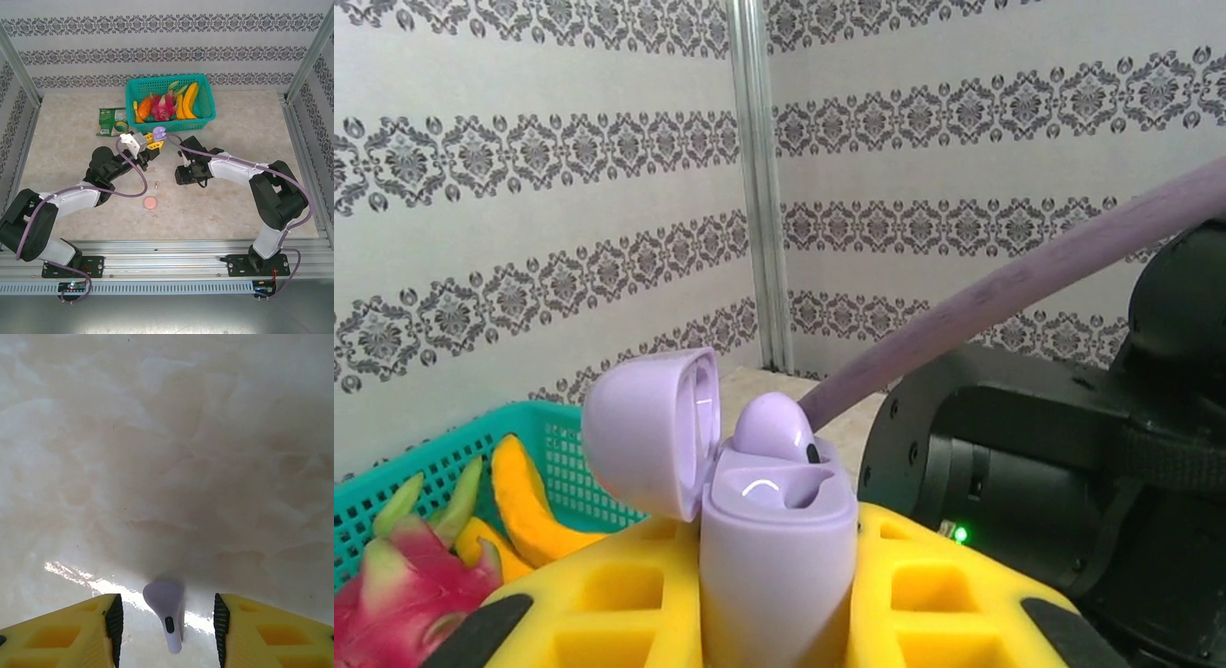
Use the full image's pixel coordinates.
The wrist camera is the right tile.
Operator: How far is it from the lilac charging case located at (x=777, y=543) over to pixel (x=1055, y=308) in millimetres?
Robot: 675 millimetres
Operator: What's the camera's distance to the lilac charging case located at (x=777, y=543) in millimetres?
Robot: 61 millimetres
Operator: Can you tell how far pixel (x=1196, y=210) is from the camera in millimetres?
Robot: 75 millimetres
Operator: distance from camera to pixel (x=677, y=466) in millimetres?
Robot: 64 millimetres
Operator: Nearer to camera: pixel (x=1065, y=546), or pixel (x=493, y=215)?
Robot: pixel (x=1065, y=546)
